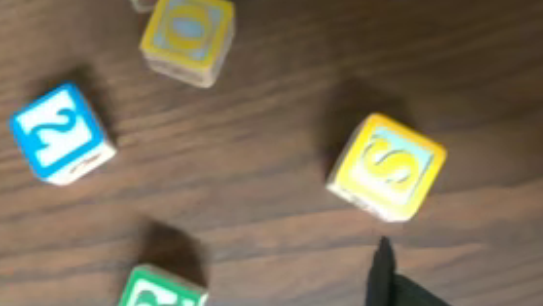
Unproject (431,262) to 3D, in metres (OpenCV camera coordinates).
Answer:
(0.060, 0.042, 0.270)

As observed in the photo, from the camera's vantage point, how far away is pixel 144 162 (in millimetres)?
269

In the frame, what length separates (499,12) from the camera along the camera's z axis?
0.938ft

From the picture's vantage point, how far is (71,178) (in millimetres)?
258

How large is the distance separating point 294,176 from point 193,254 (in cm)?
5.3

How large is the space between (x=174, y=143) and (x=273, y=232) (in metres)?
0.055

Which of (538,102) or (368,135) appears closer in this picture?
(368,135)

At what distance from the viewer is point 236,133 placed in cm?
27.2

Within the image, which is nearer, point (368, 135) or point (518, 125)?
point (368, 135)

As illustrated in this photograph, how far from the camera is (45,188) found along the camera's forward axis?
0.264m

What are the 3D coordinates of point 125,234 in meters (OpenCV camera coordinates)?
(-0.062, 0.035, 0.264)

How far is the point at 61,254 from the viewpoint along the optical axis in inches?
10.27

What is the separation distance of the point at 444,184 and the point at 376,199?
0.146 feet

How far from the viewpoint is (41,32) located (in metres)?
0.273

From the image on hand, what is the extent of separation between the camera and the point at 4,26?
0.273 metres

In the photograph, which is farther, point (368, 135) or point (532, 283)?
point (532, 283)

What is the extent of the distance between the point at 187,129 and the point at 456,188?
0.361 feet

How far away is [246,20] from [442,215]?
113 mm

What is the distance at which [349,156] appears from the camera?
0.243 m

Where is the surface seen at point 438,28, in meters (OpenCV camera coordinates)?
(0.068, -0.053, 0.284)

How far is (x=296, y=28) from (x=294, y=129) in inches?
1.75
